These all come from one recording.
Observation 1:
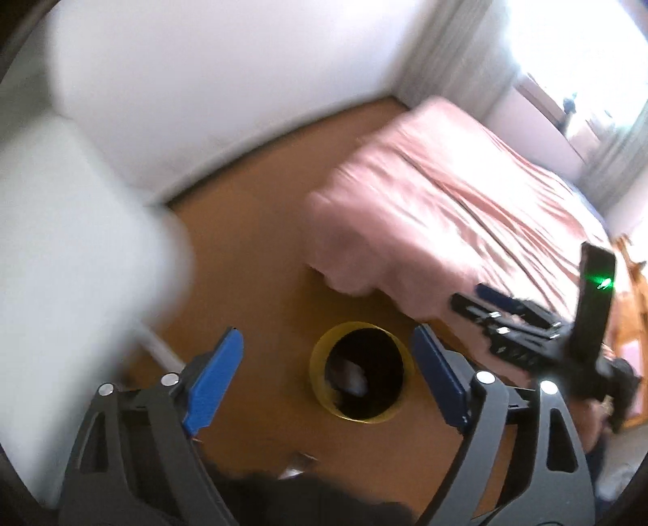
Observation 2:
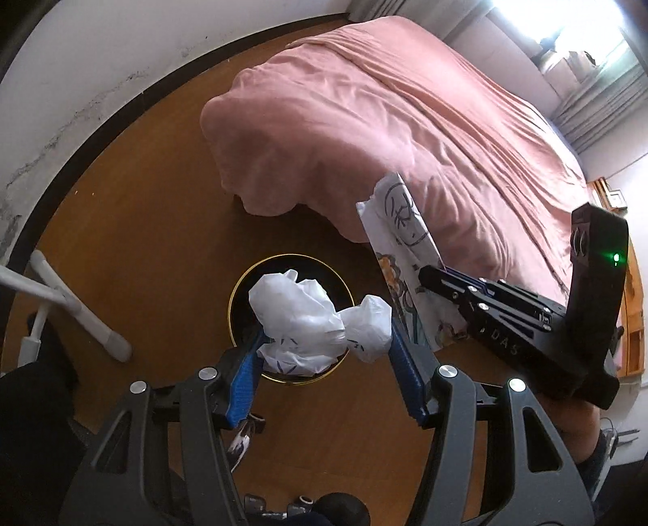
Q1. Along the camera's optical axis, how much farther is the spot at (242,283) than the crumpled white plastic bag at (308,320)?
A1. ~327 millimeters.

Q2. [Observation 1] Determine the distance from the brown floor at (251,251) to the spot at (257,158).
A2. ~543 millimeters.

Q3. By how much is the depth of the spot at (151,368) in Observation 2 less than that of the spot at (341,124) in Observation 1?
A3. 1045 millimeters.

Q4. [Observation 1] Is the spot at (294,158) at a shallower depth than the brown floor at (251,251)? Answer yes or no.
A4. No.

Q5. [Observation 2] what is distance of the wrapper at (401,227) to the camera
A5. ~204 millimeters.

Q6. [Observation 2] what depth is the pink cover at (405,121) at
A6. ~466 millimeters.

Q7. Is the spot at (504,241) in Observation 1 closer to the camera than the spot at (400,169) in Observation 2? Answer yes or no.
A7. No.

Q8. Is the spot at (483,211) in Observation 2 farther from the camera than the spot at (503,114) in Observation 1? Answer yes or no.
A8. No.

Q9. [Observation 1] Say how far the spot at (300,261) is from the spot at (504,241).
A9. ~748 millimeters.

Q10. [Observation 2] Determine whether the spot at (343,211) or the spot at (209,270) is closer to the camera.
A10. The spot at (343,211).

